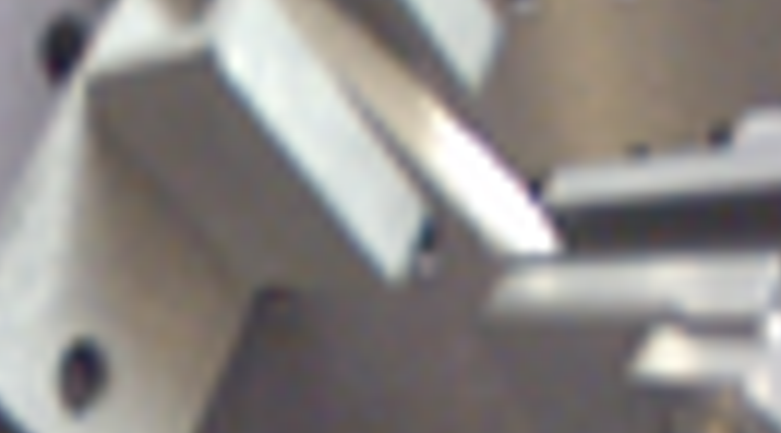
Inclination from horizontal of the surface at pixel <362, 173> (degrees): 2
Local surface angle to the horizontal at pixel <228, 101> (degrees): 87
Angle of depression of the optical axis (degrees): 48
